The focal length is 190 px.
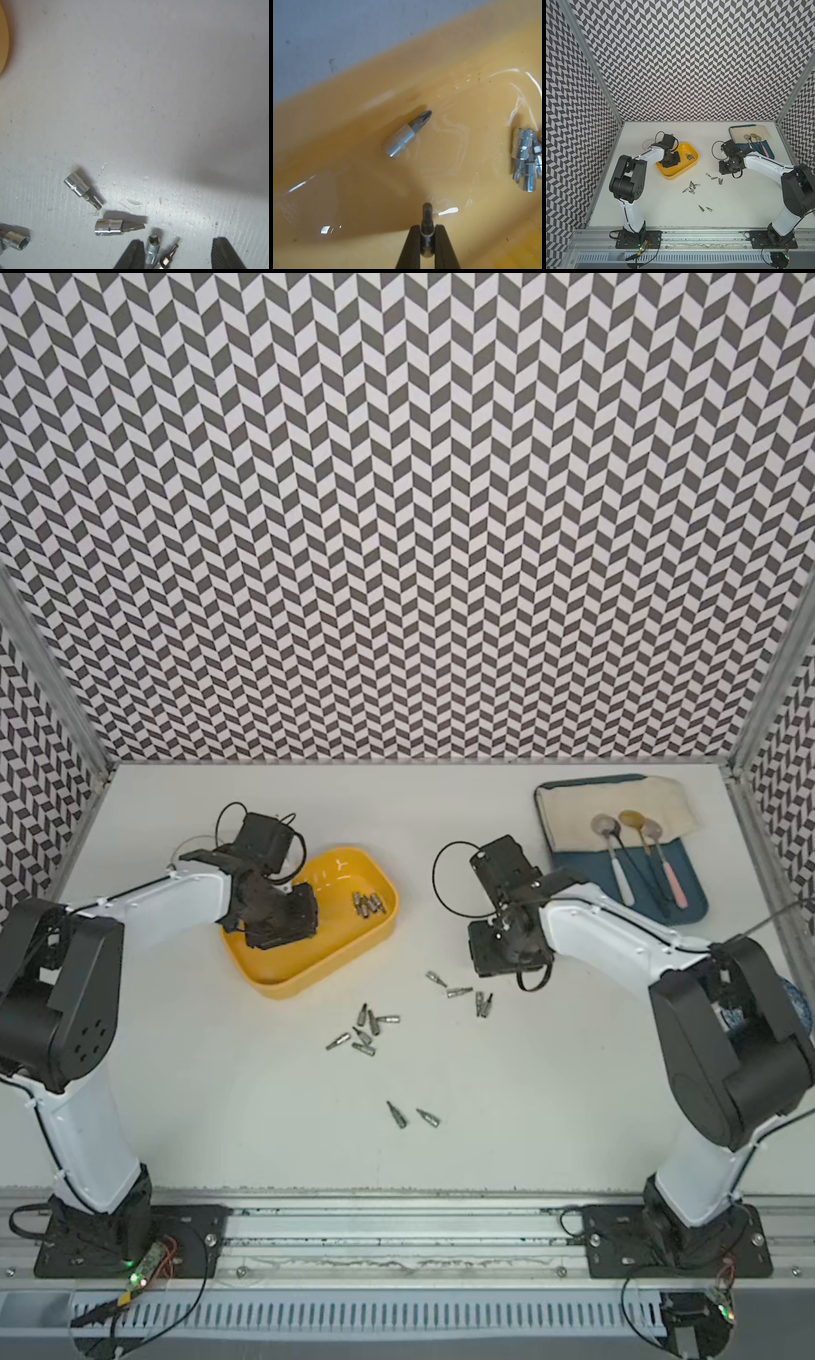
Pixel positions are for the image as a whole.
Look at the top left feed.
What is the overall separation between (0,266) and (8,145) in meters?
0.111

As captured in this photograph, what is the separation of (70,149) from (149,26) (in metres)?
0.101

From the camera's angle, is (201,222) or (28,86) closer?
(201,222)

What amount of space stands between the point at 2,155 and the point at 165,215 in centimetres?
14.1

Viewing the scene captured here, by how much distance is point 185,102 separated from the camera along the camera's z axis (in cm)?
12.2

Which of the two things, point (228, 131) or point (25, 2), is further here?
point (25, 2)

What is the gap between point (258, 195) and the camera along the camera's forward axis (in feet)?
0.381

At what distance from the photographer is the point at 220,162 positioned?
0.120 m

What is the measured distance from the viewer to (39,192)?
165mm

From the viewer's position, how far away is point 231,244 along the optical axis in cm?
12.6

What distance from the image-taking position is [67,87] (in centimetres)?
14.4

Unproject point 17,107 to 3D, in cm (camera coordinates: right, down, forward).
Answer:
(-8.9, -1.9, 15.8)

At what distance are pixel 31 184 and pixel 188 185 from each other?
0.128 m

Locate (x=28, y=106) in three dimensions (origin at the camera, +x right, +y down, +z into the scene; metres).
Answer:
(-0.080, -0.020, 0.156)

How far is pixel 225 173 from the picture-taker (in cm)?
12.0

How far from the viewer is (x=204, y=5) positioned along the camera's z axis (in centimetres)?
11.0

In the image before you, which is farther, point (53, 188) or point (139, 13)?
point (53, 188)
